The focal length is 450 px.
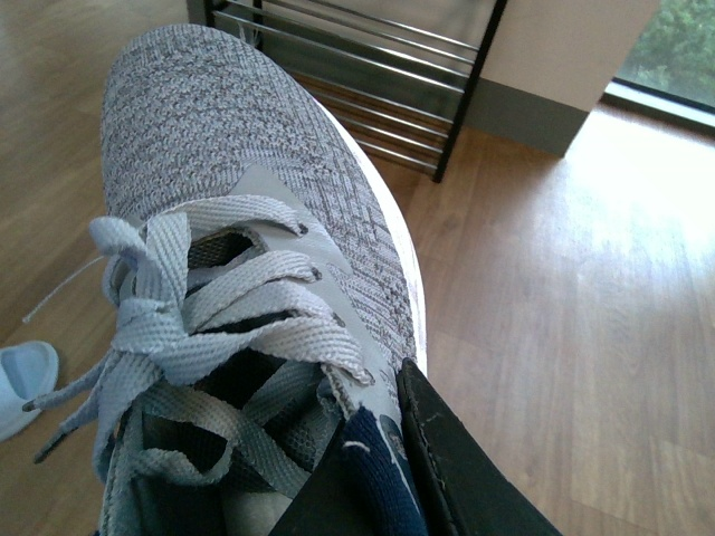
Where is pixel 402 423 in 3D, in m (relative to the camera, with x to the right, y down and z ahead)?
(0.008, 0.027, 0.080)

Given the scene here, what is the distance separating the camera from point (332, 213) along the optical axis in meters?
0.126

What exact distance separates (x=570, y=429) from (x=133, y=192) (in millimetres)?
657

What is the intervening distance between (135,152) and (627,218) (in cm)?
103.1

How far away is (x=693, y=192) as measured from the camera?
1.042m

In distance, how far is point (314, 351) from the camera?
0.076 meters

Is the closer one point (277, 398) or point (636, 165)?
point (277, 398)

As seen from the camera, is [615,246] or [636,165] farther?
[636,165]

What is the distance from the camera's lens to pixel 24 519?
470mm

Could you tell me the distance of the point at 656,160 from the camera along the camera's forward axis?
1115 millimetres

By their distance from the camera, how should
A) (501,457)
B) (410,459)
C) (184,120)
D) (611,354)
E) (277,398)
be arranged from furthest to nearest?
(611,354) > (501,457) > (184,120) > (277,398) > (410,459)

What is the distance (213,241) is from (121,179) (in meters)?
0.060

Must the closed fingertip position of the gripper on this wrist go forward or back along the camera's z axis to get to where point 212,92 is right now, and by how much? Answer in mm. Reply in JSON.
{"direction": "forward", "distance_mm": 44}

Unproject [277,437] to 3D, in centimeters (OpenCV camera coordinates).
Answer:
(-1.9, 3.8, 10.3)

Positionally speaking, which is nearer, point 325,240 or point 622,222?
point 325,240

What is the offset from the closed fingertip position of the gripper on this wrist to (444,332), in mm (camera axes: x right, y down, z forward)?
(125, 68, 586)

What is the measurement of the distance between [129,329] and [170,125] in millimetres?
83

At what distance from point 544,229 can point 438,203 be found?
0.216 m

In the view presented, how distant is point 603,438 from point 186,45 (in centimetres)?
69.0

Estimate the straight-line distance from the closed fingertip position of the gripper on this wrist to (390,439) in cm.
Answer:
2.8

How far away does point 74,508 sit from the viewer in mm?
480

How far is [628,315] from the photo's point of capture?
0.766 metres

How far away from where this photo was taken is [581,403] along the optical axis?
64.9cm

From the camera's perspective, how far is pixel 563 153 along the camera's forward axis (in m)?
1.072

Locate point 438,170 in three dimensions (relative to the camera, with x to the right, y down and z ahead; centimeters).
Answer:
(16.8, -21.5, 92.7)

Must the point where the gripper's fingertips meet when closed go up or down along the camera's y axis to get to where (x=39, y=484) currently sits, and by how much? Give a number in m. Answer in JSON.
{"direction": "down", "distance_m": 0.212}

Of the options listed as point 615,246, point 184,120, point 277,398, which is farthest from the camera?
point 615,246
